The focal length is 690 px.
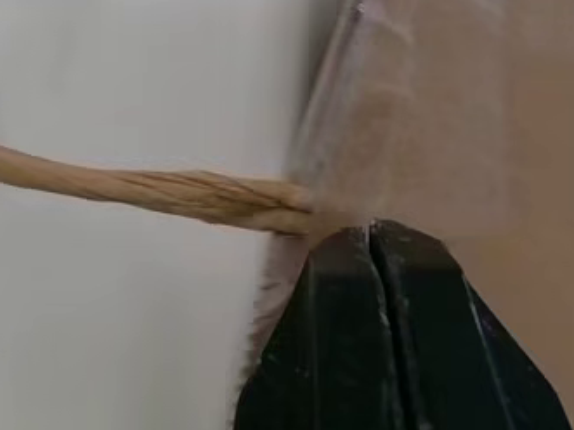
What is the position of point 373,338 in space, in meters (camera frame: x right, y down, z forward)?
(0.009, 0.012, 0.068)

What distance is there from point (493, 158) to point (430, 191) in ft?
0.045

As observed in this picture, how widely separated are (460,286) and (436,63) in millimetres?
49

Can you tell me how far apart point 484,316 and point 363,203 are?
3.4 cm

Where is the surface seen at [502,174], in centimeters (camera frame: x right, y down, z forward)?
(3.5, -0.7, 11.1)

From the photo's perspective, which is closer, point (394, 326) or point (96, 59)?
point (394, 326)

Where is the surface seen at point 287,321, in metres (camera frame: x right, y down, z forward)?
(0.000, 0.012, 0.075)

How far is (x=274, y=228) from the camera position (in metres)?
0.107

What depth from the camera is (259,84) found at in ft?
0.646

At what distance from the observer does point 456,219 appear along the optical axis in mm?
106

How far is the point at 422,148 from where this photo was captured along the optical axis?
0.106 m

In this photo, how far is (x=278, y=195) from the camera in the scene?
10.7 cm

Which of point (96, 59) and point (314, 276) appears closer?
point (314, 276)

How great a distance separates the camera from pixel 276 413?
65mm

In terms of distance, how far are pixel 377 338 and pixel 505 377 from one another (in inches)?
0.51

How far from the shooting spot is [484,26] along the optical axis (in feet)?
0.380

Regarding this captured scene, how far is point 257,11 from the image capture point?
0.203m

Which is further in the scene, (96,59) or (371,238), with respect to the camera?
(96,59)

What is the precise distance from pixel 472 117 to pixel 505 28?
0.066 ft

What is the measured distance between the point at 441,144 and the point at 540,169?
0.020 m

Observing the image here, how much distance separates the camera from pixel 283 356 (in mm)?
70
